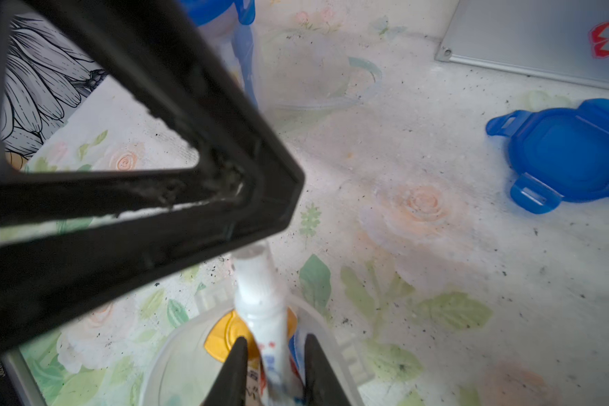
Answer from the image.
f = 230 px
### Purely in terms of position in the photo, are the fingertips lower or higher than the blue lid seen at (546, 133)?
lower

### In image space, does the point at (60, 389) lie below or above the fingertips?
below

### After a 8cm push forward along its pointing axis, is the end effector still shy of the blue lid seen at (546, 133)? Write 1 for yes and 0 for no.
1

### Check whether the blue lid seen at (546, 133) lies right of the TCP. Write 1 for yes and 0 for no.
1

